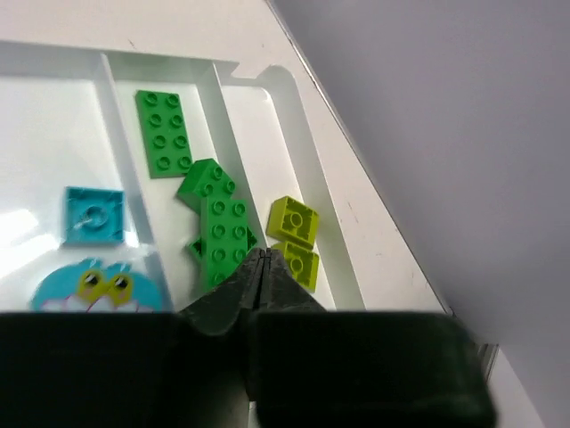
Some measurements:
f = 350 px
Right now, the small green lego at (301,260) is 14.5 cm from the gripper tips.
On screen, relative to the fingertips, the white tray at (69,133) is higher.
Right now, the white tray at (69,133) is 16.5 cm from the gripper tips.
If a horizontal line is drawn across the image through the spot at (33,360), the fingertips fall above it.
